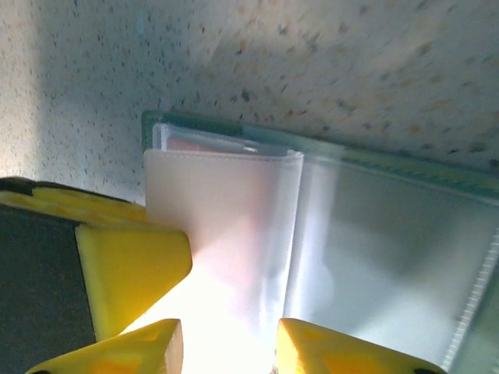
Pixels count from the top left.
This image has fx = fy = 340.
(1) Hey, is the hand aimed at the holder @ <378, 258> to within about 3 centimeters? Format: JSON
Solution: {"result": false}
